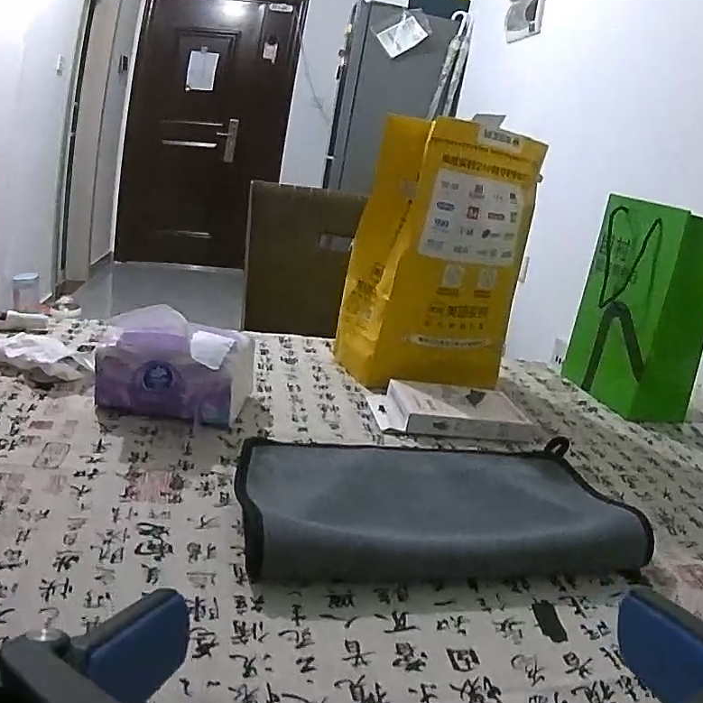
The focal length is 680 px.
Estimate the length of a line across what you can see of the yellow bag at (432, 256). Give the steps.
Real span ≈ 19.0 cm
Opposite edges: (355, 240), (517, 275)
Span in pixels = √((517 − 355)² + (275 − 240)²) = 166 px
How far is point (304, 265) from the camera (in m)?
1.37
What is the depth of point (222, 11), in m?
3.97
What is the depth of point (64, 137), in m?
3.01
